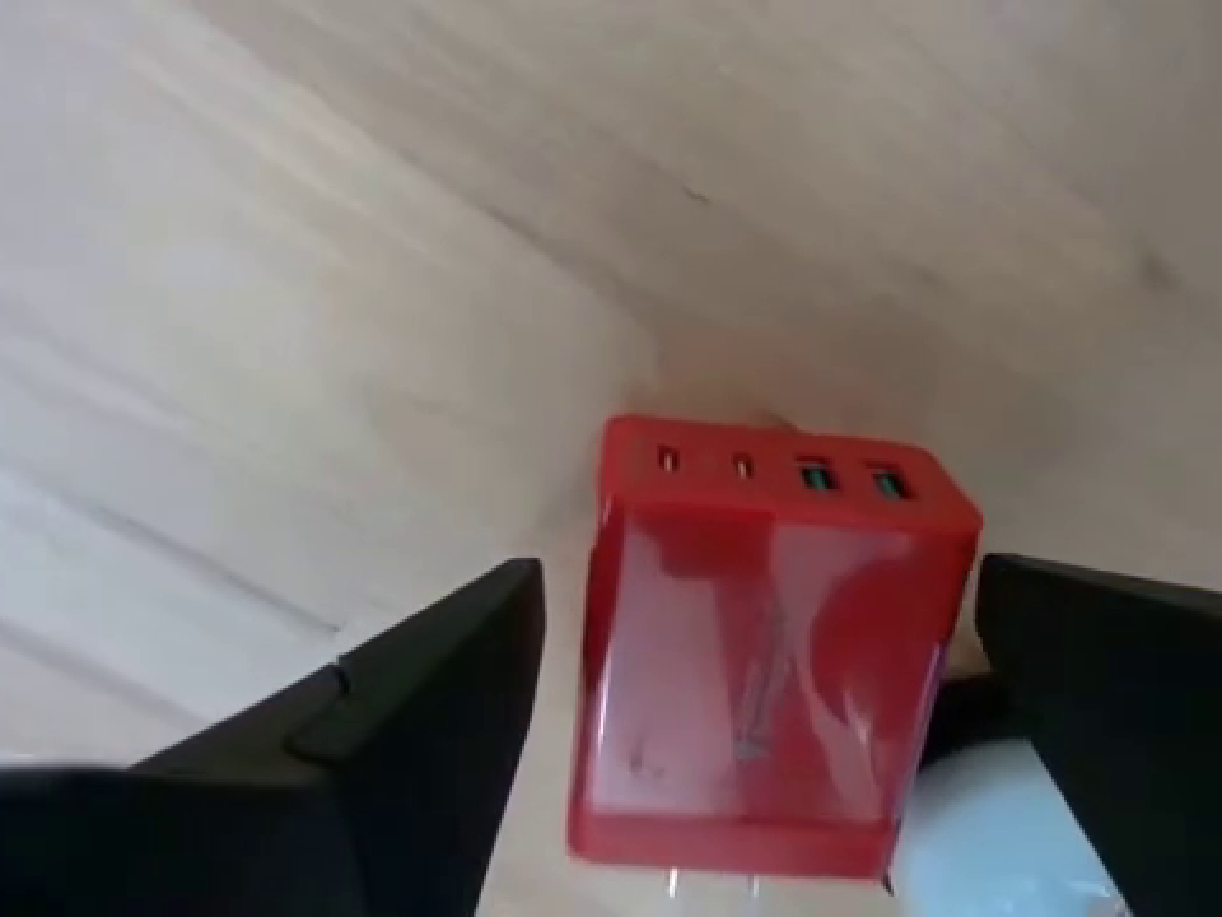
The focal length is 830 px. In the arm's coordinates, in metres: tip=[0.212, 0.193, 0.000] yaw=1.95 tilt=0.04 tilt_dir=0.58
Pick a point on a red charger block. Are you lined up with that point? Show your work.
Red charger block: pixel (759, 648)
Going straight down, the gripper lands at: (773, 593)
Error right in the image ~ -0.003 m
Error up in the image ~ 0.000 m
Image right, in the arm's axes = (cos(yaw), sin(yaw)) = (cos(1.95), sin(1.95)) = (-0.370, 0.929)
Image up, in the arm's axes = (-sin(yaw), cos(yaw)) = (-0.929, -0.370)
Move = error right * image right + error up * image up = -0.003 * (-0.370, 0.929) + 0.000 * (-0.929, -0.370) = (0.001, -0.003) m
Goal = tip + move = (0.212, 0.193) + (0.001, -0.003) = (0.213, 0.190) m
Distance to move = sqrt(0.001**2 + (-0.003)**2) = 0.003 m
Lined up (within 0.02 m)? 0.003 < 0.02, so yes
